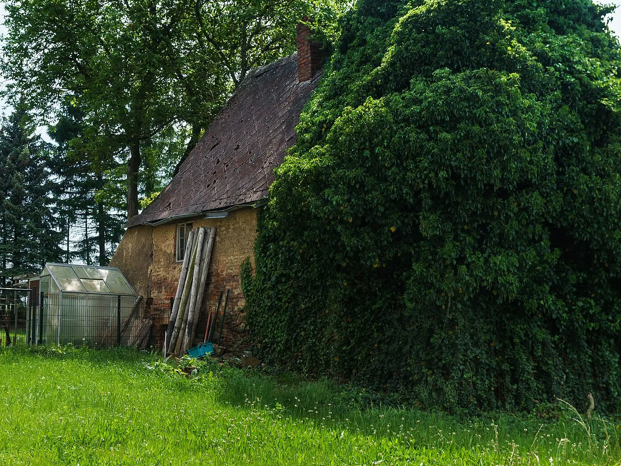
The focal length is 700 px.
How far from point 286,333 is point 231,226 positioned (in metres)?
3.87

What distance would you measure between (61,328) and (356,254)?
12.6 metres

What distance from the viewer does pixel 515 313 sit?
11.6 metres

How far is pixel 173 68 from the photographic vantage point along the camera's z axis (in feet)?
84.2

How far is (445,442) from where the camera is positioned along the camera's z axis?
25.6ft

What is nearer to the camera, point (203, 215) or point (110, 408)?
point (110, 408)

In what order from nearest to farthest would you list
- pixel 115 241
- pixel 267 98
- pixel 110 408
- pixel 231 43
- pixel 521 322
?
pixel 110 408 < pixel 521 322 < pixel 267 98 < pixel 231 43 < pixel 115 241

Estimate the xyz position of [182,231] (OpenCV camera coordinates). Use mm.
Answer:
(-3666, -62, 20358)

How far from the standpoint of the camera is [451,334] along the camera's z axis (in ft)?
35.8

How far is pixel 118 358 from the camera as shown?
16.6 metres

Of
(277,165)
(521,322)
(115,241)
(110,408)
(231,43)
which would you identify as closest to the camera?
(110,408)

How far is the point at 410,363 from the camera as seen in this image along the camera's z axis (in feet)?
37.3

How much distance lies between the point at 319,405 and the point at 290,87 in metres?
11.7

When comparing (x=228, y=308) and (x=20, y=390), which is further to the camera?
(x=228, y=308)

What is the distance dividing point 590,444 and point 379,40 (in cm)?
861

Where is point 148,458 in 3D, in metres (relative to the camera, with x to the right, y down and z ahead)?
(-1.57, 2.19, 7.06)

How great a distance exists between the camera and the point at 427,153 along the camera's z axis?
34.3 ft

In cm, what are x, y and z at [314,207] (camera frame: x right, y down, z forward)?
(7, -42, 1119)

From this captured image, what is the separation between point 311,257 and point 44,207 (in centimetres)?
3064

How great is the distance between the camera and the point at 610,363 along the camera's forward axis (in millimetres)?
11910

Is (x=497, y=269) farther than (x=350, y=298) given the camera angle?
No

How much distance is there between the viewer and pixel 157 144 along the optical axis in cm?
2958

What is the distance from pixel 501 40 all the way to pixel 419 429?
20.5ft
